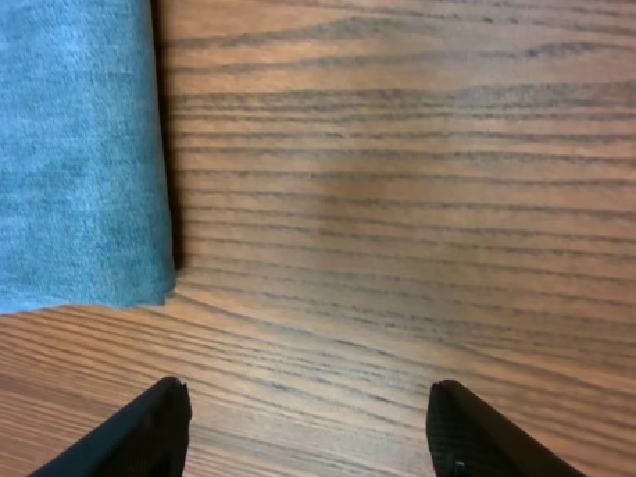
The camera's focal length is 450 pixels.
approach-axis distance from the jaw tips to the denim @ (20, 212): 4 in
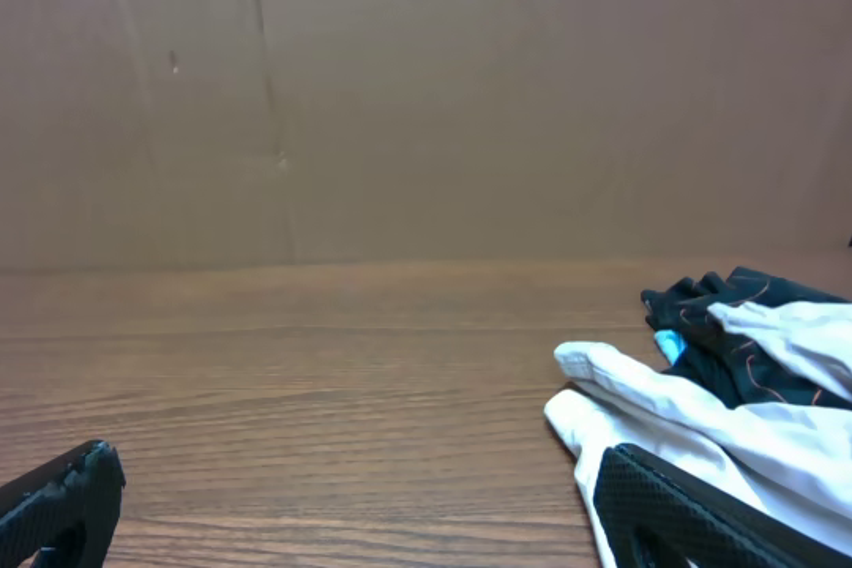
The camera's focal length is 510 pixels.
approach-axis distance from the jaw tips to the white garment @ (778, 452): 5 in
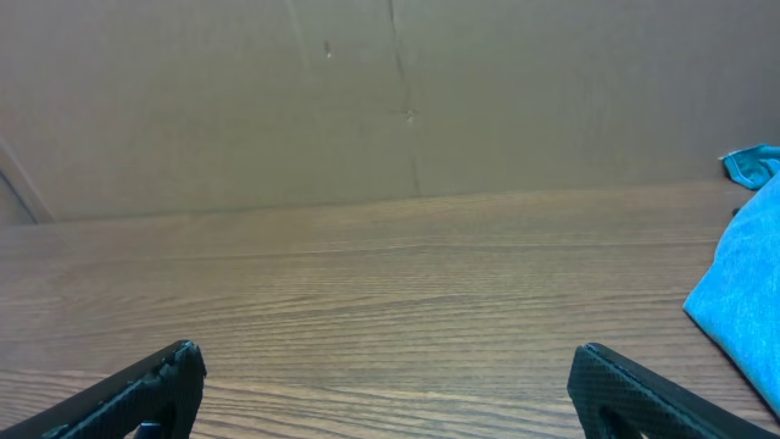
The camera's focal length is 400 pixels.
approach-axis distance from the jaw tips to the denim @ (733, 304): 7 in
